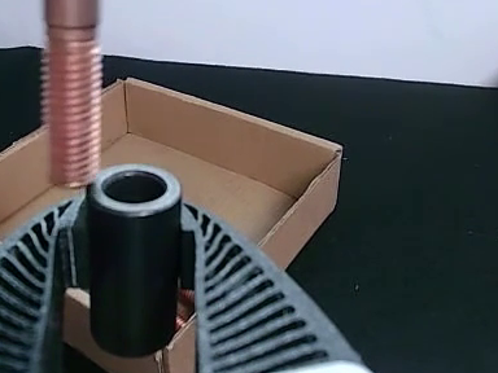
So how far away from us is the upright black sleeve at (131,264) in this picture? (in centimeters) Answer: 11.5
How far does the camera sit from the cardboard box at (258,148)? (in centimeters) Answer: 38.9
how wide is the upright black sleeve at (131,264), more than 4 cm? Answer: nope
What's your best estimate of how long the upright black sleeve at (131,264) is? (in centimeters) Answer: 4.2
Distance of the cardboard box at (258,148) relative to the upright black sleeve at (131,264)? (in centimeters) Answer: 28.2
